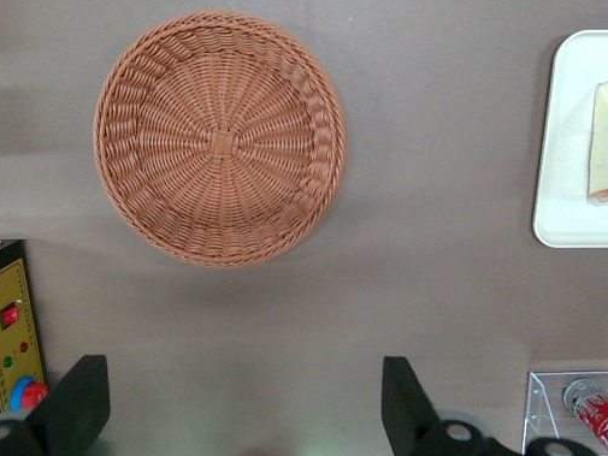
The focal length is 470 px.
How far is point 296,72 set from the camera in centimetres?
53.4

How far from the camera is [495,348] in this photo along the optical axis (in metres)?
0.668

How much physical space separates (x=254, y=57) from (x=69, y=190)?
29.9cm

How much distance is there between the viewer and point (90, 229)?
613mm

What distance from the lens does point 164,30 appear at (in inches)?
19.68

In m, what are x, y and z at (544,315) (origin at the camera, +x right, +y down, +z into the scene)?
(0.330, 0.120, 0.656)

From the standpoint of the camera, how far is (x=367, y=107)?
57.6 cm

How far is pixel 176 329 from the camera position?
0.654 metres

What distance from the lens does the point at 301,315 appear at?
0.650 metres

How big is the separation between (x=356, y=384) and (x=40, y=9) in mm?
643

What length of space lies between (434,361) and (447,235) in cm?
18.6

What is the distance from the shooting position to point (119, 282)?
2.079ft

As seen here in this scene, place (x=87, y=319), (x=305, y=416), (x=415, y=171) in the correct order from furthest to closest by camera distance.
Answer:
(x=305, y=416), (x=87, y=319), (x=415, y=171)

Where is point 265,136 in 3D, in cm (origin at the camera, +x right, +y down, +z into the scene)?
(-4.8, -11.3, 57.0)

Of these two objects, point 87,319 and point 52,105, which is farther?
point 87,319

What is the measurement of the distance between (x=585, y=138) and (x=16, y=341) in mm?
767

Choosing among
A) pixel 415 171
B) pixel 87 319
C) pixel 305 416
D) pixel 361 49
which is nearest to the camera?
pixel 361 49

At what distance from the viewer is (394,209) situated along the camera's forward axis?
0.612 meters

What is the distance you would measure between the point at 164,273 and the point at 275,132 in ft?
0.803

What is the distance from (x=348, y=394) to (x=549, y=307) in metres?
0.303

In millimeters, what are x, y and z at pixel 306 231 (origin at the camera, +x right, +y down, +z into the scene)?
(2, 4, 559)

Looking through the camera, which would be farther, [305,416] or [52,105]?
[305,416]

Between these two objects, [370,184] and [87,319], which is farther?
[87,319]
